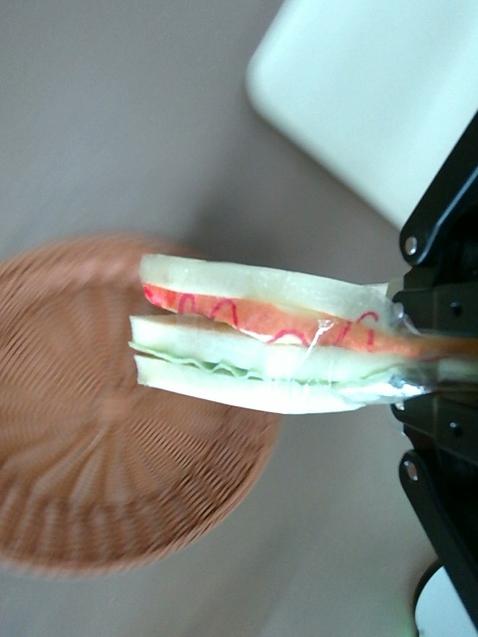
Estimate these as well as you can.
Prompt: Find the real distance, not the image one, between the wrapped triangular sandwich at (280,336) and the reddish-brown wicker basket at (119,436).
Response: Roughly 294 mm

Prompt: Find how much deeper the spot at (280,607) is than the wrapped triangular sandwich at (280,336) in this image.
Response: Roughly 369 mm

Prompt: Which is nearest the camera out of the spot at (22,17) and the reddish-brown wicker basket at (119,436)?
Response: The spot at (22,17)

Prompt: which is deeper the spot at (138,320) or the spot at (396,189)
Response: The spot at (396,189)

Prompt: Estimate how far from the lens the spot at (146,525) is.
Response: Roughly 365 mm

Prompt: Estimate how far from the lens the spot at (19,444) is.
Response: Roughly 333 mm

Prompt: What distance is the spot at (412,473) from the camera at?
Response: Roughly 107 mm

